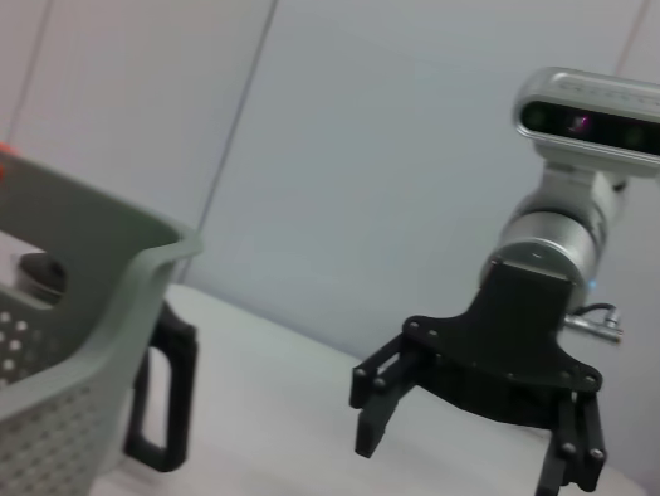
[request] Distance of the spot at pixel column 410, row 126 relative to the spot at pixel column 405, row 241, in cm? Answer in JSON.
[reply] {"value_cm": 13.3}
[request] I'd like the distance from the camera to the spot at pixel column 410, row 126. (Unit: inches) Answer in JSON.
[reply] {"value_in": 35.0}
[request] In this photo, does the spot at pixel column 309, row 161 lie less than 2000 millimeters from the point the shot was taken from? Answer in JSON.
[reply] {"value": true}
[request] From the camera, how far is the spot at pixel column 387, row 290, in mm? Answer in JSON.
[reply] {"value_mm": 907}
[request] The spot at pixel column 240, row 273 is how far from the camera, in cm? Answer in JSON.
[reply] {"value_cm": 95.9}
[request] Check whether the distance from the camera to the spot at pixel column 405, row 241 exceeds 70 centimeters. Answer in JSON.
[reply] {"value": true}
